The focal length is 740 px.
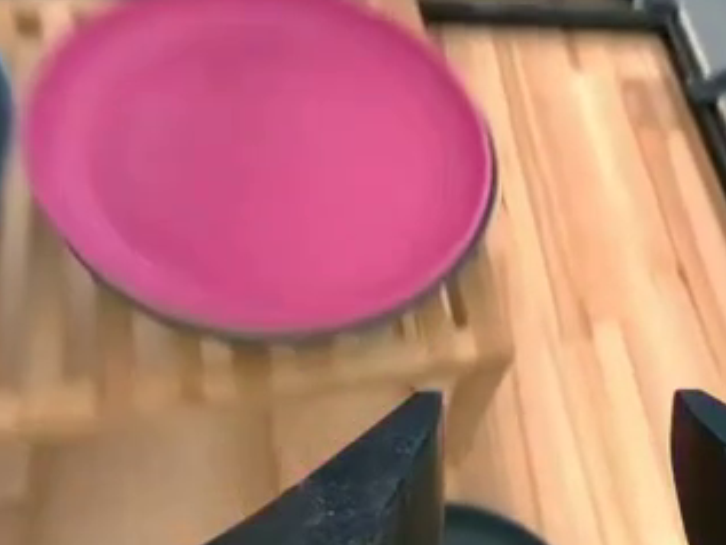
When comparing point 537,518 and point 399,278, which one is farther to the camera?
point 537,518

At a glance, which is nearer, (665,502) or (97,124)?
(97,124)

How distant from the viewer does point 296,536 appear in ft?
0.213

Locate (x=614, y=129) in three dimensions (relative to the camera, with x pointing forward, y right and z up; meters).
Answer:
(0.656, 0.231, 0.132)

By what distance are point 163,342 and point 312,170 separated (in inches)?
4.07

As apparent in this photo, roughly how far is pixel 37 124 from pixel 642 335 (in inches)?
16.32

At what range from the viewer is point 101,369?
1.084ft

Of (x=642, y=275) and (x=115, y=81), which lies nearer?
(x=115, y=81)

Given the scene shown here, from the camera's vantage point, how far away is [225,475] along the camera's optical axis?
1.554 ft

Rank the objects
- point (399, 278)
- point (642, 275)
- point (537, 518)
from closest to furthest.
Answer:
1. point (399, 278)
2. point (537, 518)
3. point (642, 275)

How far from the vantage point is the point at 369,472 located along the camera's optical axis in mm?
78

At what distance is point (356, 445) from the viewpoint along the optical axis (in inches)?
3.40

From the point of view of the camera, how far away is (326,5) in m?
0.393

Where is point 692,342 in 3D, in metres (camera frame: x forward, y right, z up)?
(0.539, 0.254, -0.054)

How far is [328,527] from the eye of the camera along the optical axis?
67mm

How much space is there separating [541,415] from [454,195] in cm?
21.8

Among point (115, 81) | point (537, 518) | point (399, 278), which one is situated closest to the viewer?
point (399, 278)

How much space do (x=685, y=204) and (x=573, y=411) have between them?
233 mm

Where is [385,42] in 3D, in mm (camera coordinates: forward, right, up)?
(387, 13, 118)

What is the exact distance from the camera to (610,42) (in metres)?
0.722

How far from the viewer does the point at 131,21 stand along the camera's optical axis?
37.8cm

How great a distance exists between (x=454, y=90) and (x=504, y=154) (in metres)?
0.271

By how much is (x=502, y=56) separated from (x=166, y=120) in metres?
0.426
